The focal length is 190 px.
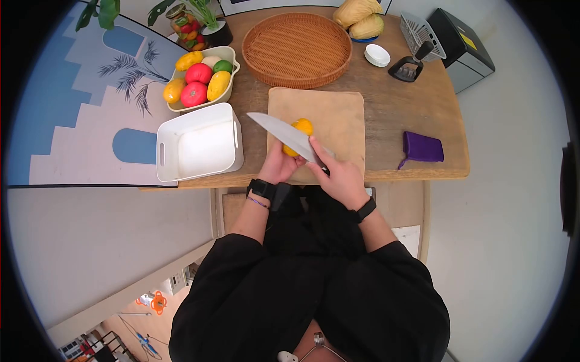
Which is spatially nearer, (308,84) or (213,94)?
(213,94)

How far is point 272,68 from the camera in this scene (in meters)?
0.49

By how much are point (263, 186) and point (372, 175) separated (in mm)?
300

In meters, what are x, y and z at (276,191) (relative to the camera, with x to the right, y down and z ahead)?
(-0.035, 0.003, 0.419)

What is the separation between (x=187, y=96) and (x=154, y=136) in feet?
0.48

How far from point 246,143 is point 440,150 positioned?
603 millimetres

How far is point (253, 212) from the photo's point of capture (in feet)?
1.31

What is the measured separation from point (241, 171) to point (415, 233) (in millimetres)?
1463

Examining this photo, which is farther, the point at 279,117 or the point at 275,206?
the point at 279,117

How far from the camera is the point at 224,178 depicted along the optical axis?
50.8 cm

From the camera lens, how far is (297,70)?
48.3cm

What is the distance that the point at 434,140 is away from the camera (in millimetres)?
448

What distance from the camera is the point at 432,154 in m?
0.44

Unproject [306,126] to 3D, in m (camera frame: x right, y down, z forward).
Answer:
(0.030, -0.134, 0.377)

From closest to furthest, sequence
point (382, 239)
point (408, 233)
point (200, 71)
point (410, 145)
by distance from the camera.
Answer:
1. point (382, 239)
2. point (200, 71)
3. point (410, 145)
4. point (408, 233)

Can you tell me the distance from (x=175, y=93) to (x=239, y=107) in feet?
0.65

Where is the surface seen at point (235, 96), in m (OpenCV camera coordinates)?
(-0.174, -0.287, 0.500)

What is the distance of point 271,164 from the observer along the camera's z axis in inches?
15.73

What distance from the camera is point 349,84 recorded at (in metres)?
0.49

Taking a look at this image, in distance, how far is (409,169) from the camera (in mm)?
478

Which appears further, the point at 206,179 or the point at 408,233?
the point at 408,233

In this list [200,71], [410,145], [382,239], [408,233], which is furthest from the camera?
[408,233]

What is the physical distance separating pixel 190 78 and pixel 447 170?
0.85m
